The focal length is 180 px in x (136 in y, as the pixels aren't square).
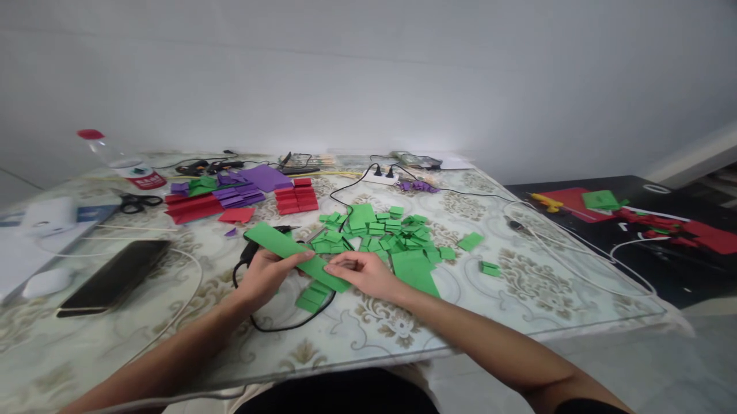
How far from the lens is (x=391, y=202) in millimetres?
583

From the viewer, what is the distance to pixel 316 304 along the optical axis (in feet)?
1.054

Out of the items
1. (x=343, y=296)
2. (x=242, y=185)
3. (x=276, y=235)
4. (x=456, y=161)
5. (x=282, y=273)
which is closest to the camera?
(x=282, y=273)

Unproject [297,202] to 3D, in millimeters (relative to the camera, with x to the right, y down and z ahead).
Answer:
(-173, -11, 508)

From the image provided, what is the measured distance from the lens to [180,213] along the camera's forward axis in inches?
18.23

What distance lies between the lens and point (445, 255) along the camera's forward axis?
0.430 metres

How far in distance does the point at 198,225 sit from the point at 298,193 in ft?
0.871

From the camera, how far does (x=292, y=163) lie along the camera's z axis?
27.26 inches

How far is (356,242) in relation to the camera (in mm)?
447

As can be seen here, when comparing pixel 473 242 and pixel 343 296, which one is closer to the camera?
pixel 343 296

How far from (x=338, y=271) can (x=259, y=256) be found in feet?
0.424

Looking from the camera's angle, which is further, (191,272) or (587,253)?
(587,253)

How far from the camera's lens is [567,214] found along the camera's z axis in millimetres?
679

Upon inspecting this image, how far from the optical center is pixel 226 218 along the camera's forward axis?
1.541ft

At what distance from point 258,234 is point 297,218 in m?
0.207

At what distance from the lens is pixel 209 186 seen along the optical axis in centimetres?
53.0

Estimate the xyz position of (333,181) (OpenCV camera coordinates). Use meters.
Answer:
(-0.095, -0.118, 0.662)

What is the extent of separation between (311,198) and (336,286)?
1.058 ft

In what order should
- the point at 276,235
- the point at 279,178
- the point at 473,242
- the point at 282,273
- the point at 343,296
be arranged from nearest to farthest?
the point at 282,273 < the point at 276,235 < the point at 343,296 < the point at 473,242 < the point at 279,178

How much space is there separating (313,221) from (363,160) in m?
0.483

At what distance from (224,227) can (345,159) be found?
57.0 centimetres

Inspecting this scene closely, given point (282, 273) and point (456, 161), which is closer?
point (282, 273)

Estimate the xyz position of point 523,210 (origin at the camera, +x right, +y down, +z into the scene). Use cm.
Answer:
(53.6, 2.3, 59.9)
